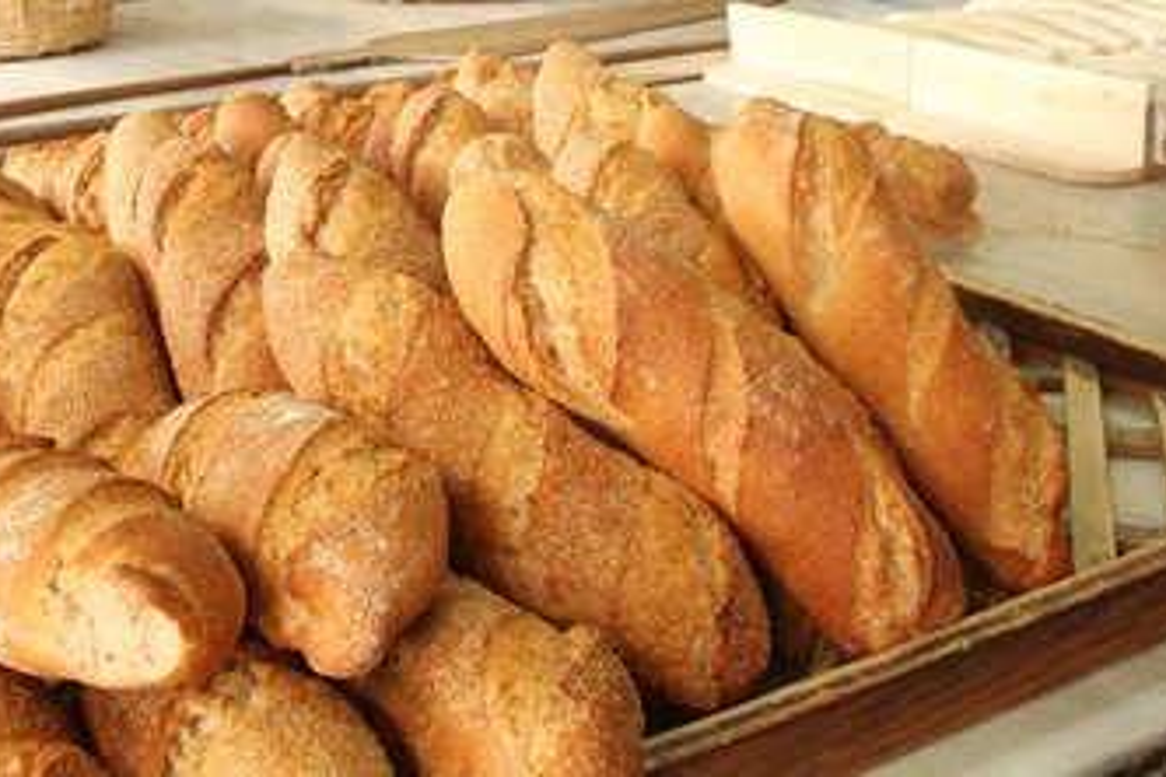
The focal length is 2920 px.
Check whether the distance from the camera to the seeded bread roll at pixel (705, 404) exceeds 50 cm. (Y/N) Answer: Y
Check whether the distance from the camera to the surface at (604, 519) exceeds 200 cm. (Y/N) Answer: N
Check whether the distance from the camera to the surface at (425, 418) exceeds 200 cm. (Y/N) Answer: N
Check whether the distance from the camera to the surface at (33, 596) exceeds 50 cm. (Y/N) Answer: Y
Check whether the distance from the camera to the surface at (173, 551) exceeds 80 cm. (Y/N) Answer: Y
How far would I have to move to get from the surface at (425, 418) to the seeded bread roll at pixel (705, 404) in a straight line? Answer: It's about 12.4 cm.
